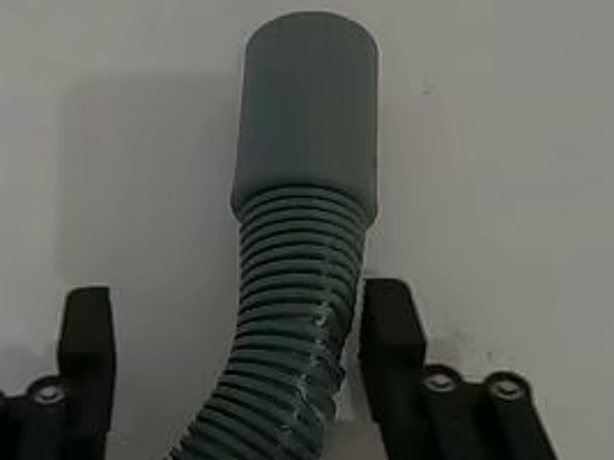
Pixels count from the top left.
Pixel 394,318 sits 15.9 centimetres from the camera.
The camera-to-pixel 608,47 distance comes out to 19.6 centimetres.
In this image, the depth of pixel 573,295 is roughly 17.3 centimetres.
